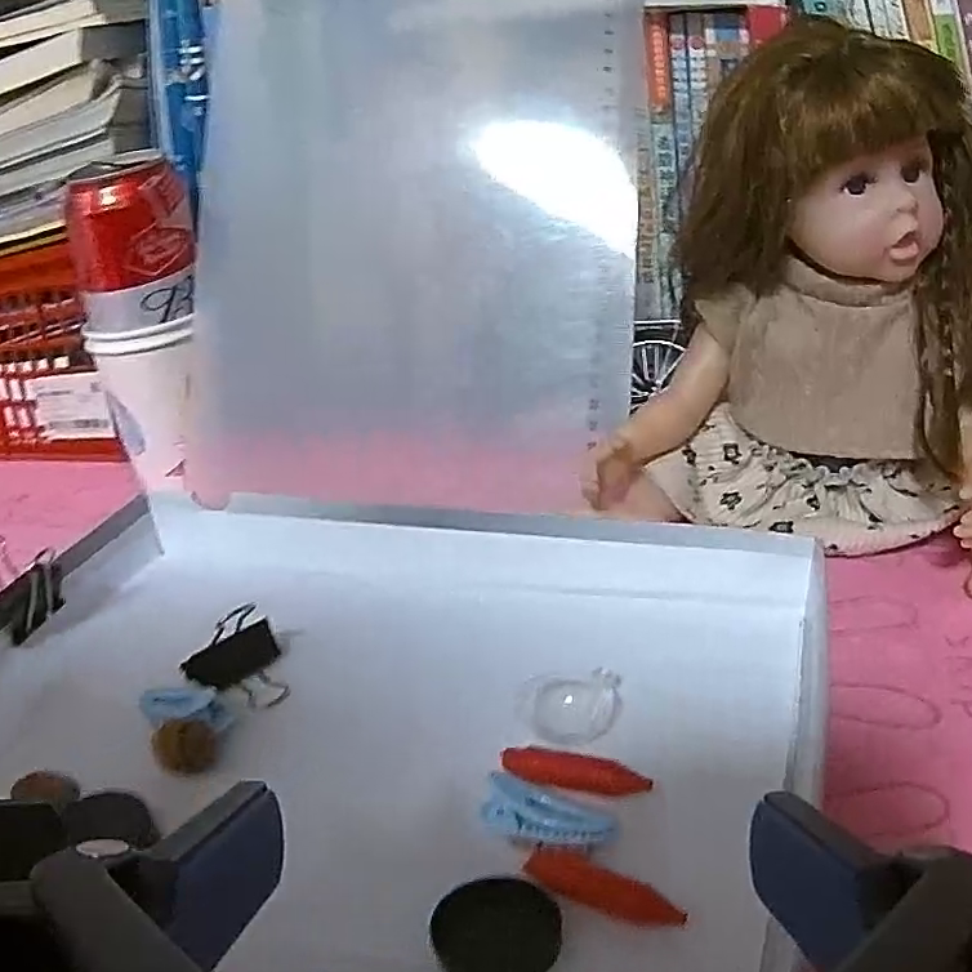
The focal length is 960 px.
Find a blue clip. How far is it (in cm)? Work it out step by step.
Position in the image: (518, 815)
Opposite edges: (490, 799), (601, 844)
Span in pixels = √((601 − 490)² + (844 − 799)²) = 120 px
Actual span ≈ 3.5 cm
Distance from the camera = focal length × actual span ÷ span in pixels = 960 × 3.5 ÷ 120 = 28.0 cm
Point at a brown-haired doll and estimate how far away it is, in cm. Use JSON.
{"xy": [861, 396], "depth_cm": 38.6}
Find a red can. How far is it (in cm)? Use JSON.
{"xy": [124, 209], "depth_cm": 41.8}
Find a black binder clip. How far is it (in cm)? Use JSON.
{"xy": [239, 651], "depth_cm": 33.9}
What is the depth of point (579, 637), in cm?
35.2
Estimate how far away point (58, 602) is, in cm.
36.9
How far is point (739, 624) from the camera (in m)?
0.349
